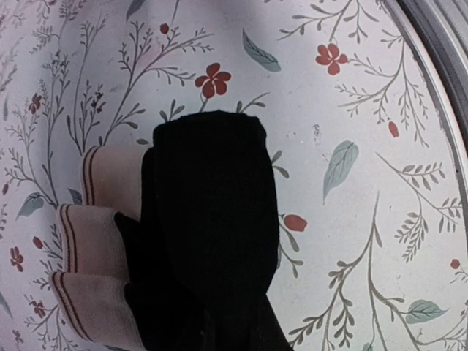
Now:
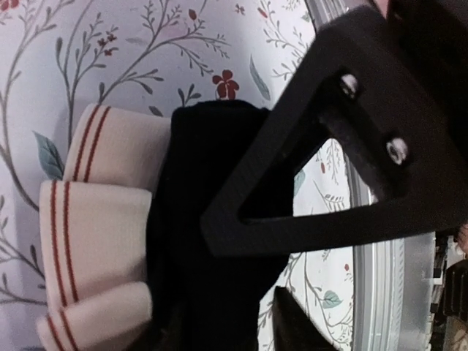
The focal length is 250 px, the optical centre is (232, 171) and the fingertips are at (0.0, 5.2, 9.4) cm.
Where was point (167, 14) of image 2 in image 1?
[139, 46]
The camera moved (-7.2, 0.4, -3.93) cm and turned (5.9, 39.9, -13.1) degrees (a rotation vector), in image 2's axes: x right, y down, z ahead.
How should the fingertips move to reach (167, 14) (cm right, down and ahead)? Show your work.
In image 1: (139, 46)
Lens distortion: noticeable, but triangulation still works here
Corrected for the turn = (139, 46) rotated by (-5.9, -39.9, 13.1) degrees = (-107, -55)
Shift in x = -107 - 167 = -274 px
Pixels from centre = -107 - 232 = -339 px
Depth = (focal length * move right - pixels from centre * move ahead) / shift = (250 * (-7.2) - (-339) * (-3.93)) / (-274) = (-1800 - 1332.27) / (-274) = -3132.27 / (-274) = 11.4 cm
Right of the camera ~ -3.5 cm
Down from the camera ~ -8.5 cm
Offset = (right, down, depth) - fingertips = (-3.5, -8.5, 11.4) - (0.0, 5.2, 9.4) = (-3.5, -13.7, 2.0) cm
Is that point where the fingertips would close? no
